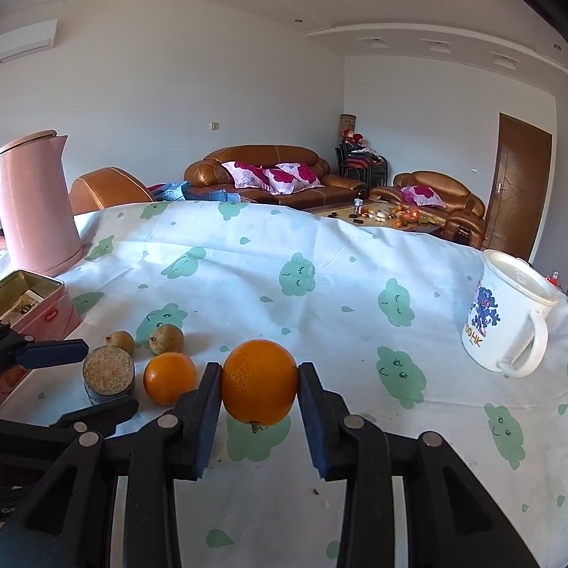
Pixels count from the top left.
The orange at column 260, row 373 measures 1.2 in across.
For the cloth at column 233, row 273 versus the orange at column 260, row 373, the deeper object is the cloth.
